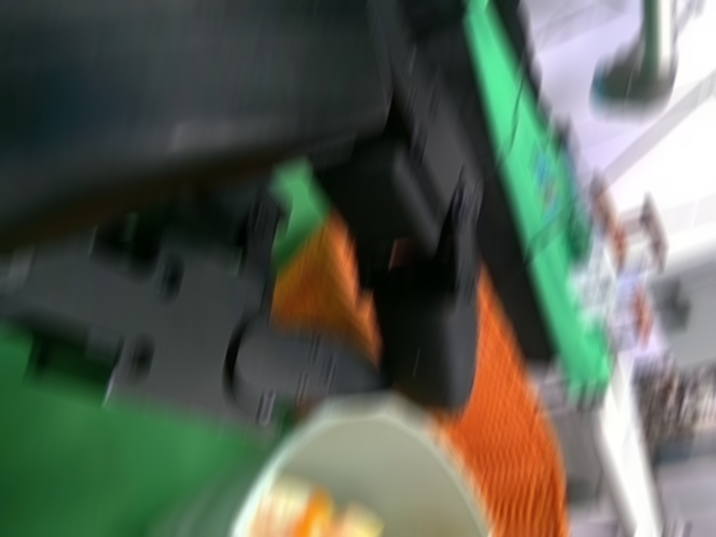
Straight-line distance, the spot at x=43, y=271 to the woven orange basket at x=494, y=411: 39 cm.
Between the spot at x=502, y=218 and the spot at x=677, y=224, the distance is 138 cm.
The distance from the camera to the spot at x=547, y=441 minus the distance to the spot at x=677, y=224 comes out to -150 cm.
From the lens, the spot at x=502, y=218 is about 89 cm away.
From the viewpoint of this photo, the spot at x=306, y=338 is 13 cm away.
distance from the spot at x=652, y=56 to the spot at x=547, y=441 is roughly 119 cm
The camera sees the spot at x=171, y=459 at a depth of 23 cm.
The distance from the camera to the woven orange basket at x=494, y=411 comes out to 43 cm.
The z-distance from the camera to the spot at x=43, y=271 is 9 cm.
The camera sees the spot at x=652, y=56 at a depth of 128 cm.
